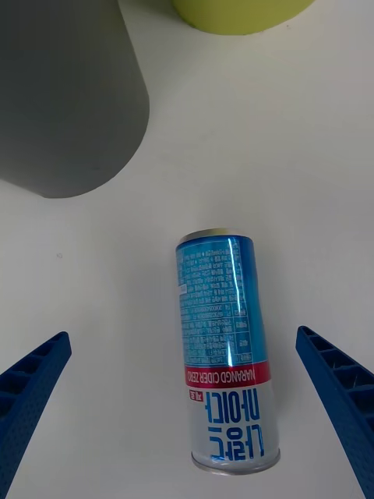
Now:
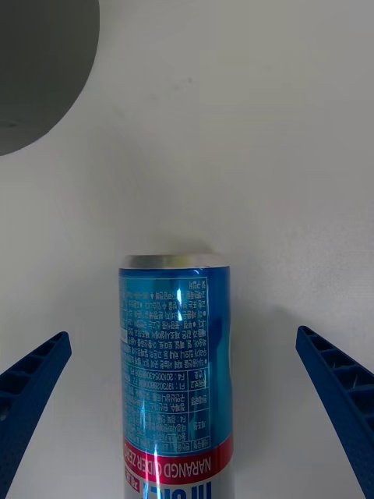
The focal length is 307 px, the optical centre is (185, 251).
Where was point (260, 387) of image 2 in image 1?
[287, 339]
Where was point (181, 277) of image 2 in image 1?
[221, 240]
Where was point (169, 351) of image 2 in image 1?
[217, 289]
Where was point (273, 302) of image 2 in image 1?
[288, 273]
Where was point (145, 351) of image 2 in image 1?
[200, 292]
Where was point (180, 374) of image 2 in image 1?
[226, 305]
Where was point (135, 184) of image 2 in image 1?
[179, 203]
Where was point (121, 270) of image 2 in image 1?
[178, 246]
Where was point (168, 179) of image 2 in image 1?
[202, 197]
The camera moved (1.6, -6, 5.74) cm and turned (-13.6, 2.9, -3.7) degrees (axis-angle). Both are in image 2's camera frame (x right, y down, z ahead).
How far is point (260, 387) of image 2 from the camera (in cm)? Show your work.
In image 1: (287, 339)
Lens distortion: small
Without the rotation = (287, 339) rotated by (13.6, -2.9, 3.7) degrees = (263, 269)
Parallax in y = 269 − 387 = -118 px
Pixels from centre = 269 − 251 = 18 px
Depth = (focal length × move down − pixels from centre × move ahead) / parallax = (307 × (-6) − 18 × 5.74) / (-118) = (-1842 − 103.32) / (-118) = -1945.32 / (-118) = 16.5 cm
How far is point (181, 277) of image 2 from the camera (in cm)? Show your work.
In image 1: (221, 240)
Lens distortion: small
Without the rotation = (221, 240) rotated by (13.6, -2.9, 3.7) degrees = (209, 167)
Parallax in y = 167 − 277 = -110 px
Pixels from centre = 167 − 251 = -84 px
Depth = (focal length × move down − pixels from centre × move ahead) / parallax = (307 × (-6) − (-84) × 5.74) / (-110) = (-1842 − (-482.16)) / (-110) = -1359.84 / (-110) = 12.4 cm
